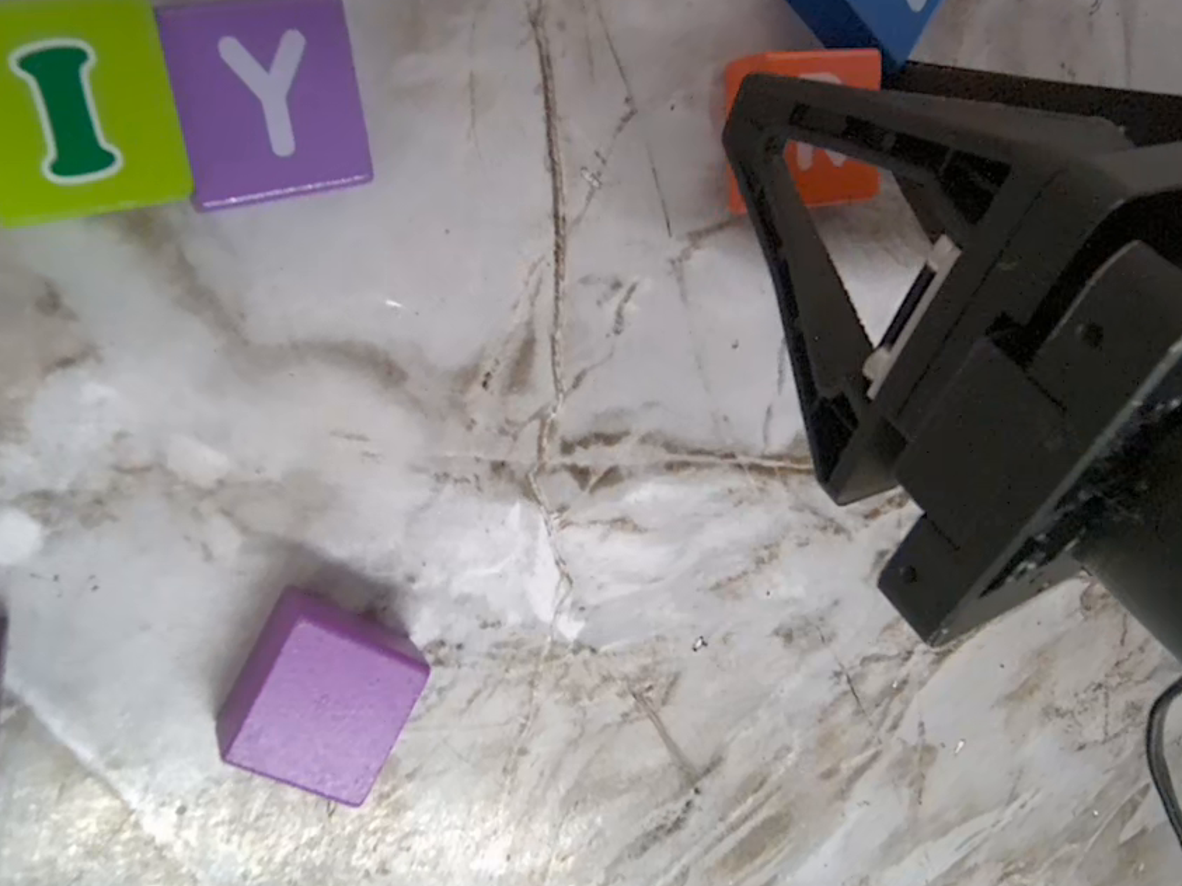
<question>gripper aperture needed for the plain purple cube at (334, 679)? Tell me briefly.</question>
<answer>It measures about 3.2 centimeters.</answer>
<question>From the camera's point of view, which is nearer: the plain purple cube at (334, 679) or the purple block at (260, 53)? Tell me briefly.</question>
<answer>Closer: the purple block</answer>
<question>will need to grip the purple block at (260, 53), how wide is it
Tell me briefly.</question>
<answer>Looks like 2.8 centimeters.</answer>
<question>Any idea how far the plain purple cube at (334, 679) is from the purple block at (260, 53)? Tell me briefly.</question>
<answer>About 10.3 centimeters, straight-line.</answer>
